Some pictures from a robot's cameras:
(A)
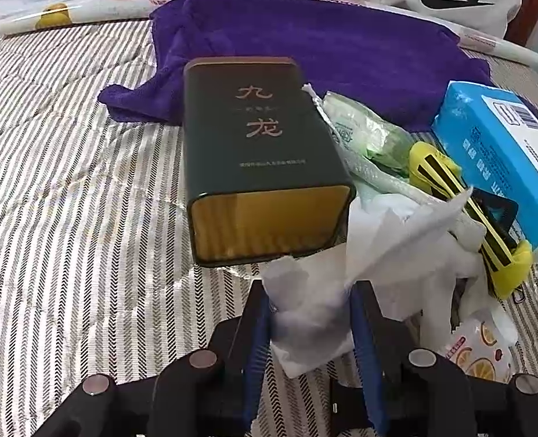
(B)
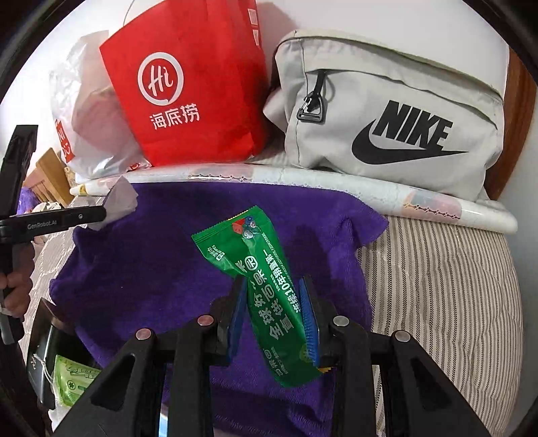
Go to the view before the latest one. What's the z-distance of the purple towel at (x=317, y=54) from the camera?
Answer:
354 mm.
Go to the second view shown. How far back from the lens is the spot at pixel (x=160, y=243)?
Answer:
The camera is 216 mm from the spot at pixel (x=160, y=243).
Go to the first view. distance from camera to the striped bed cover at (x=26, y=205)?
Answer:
Maybe 207 mm.
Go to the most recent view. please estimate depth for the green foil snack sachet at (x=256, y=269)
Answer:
The green foil snack sachet at (x=256, y=269) sits about 123 mm away.
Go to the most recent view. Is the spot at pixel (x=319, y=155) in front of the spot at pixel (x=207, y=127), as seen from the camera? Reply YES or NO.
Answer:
YES
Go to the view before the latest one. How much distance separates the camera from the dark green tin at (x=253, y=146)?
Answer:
It's roughly 169 mm from the lens.
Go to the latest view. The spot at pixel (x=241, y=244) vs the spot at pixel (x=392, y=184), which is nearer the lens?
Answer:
I'd say the spot at pixel (x=241, y=244).
